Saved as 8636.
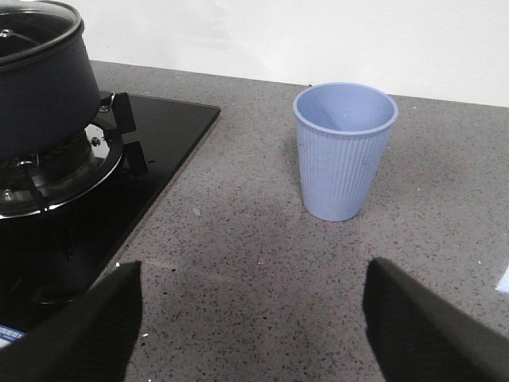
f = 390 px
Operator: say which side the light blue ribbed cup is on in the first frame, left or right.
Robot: Right.
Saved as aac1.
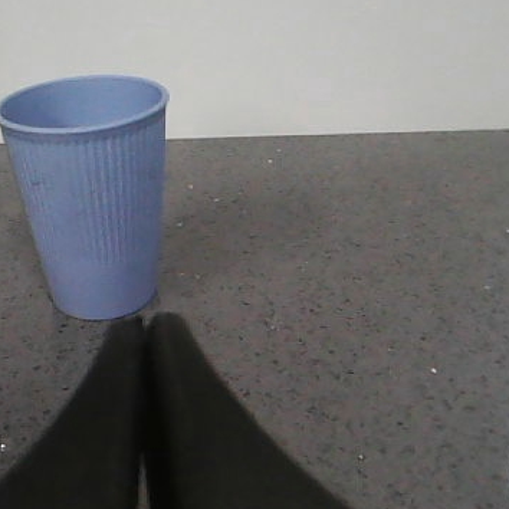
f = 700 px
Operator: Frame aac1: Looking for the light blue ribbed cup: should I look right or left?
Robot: Left.
